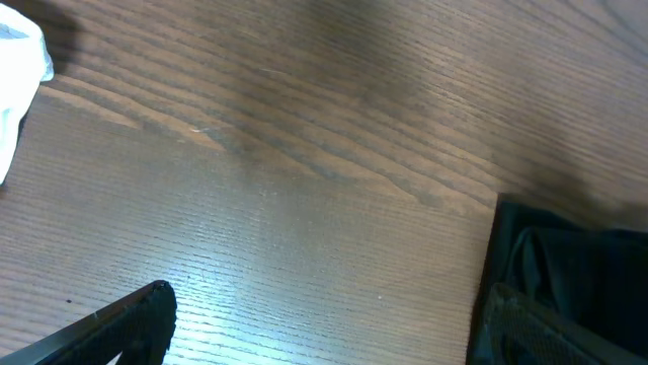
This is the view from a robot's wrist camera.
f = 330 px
<question>Which horizontal direction does the dark fabric at pixel 534,258 take toward the cloth at pixel 25,61 in this image, right or left?</question>
<answer>left</answer>
<question>In the camera frame, which vertical direction should the end effector take to move toward the cloth at pixel 25,61: up or down?</question>
<answer>up</answer>
<question>Which vertical direction in the frame gets the dark fabric at pixel 534,258 over to the cloth at pixel 25,61?</question>
<answer>up</answer>
